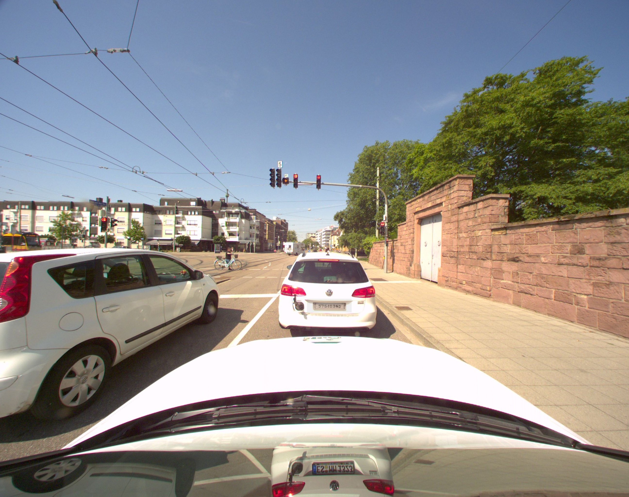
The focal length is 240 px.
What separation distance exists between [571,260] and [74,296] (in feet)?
24.1

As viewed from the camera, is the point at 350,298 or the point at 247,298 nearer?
the point at 350,298

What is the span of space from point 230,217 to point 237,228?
3.53 m

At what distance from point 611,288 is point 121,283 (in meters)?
7.25

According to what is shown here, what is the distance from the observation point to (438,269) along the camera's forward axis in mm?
9095

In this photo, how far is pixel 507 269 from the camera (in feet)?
19.2

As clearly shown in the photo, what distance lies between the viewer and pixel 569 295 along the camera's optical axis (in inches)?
173

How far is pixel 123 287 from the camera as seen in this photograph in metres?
3.04

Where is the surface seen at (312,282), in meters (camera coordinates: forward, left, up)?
(3.76, 0.09, -0.56)

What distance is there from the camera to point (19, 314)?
75.0 inches

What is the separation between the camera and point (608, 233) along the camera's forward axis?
12.5 feet

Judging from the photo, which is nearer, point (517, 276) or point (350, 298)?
point (350, 298)

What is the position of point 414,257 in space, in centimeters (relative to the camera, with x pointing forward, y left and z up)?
(1168, -473, -50)

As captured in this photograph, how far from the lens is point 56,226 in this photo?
52.5 meters

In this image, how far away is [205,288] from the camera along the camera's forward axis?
4591 mm

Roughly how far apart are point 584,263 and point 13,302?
7484mm

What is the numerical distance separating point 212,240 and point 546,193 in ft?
232

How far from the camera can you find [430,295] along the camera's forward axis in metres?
7.05

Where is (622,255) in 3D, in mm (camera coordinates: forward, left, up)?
(3631, -4685, -125)

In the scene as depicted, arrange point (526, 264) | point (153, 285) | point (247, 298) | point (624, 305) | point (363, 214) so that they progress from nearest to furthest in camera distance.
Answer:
1. point (153, 285)
2. point (624, 305)
3. point (526, 264)
4. point (247, 298)
5. point (363, 214)

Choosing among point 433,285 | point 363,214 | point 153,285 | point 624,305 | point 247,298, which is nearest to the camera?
point 153,285

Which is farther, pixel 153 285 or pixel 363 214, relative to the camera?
pixel 363 214

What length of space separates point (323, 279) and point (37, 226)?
9443 cm
